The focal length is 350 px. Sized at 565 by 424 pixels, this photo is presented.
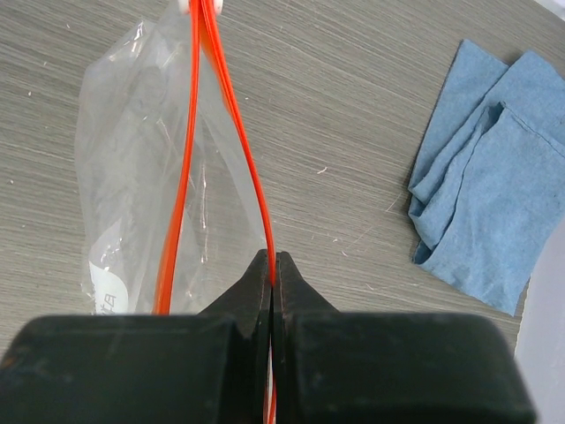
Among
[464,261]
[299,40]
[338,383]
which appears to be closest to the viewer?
[338,383]

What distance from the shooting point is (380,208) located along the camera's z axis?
0.378 meters

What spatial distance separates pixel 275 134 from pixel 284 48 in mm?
86

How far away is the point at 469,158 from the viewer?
1.272 ft

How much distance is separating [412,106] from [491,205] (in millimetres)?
148

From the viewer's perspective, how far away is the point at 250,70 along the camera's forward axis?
12.92 inches

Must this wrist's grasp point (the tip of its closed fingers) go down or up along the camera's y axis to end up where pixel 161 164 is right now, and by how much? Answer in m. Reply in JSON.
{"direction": "up", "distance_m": 0.064}

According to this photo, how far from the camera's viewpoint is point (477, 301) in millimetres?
427

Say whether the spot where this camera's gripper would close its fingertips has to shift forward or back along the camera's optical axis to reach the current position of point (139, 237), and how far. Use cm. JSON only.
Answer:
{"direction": "forward", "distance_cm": 15.8}

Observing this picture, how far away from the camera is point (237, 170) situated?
33.2 cm

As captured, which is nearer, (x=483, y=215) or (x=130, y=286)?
(x=130, y=286)

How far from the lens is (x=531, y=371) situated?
0.460 metres

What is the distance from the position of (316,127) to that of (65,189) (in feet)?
0.767

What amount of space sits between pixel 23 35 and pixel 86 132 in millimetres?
83

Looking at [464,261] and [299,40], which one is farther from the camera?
[464,261]

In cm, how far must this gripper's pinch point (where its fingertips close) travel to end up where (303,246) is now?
20.2

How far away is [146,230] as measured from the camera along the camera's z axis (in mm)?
310

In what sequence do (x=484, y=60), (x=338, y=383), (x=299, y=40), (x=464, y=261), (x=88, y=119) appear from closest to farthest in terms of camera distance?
1. (x=338, y=383)
2. (x=88, y=119)
3. (x=299, y=40)
4. (x=464, y=261)
5. (x=484, y=60)

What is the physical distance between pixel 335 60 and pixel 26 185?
30.5cm

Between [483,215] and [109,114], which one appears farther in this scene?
[483,215]

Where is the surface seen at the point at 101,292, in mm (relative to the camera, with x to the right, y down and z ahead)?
(-153, 67, 299)

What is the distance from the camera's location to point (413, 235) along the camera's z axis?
0.393 meters

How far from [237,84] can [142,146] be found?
10.4 cm

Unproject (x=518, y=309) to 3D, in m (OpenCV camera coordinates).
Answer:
(0.317, 0.123, 0.451)

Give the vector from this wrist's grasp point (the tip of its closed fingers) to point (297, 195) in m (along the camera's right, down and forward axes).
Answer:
(0.022, -0.038, 0.197)

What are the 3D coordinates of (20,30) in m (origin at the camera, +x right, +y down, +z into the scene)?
(-0.200, -0.144, 0.268)

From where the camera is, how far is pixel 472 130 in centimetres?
39.2
